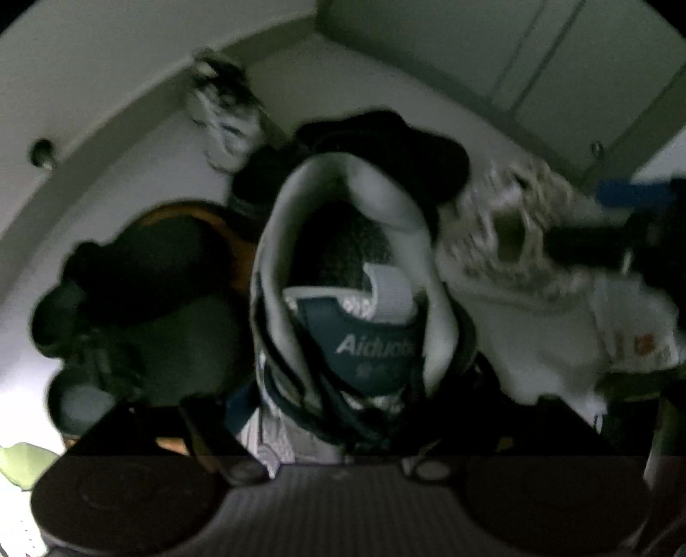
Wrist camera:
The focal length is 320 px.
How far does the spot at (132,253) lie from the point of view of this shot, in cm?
About 28.2 cm.
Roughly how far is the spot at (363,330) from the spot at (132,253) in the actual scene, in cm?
About 29.2 cm.
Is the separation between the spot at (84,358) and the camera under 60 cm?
Yes.
